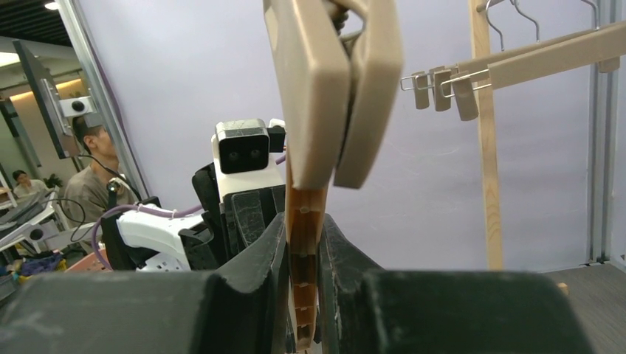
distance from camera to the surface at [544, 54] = 326 millimeters
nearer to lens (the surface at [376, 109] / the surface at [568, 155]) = The surface at [376, 109]
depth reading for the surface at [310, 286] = 118 millimeters
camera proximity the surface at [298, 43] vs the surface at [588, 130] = The surface at [298, 43]
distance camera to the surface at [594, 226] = 722 millimeters
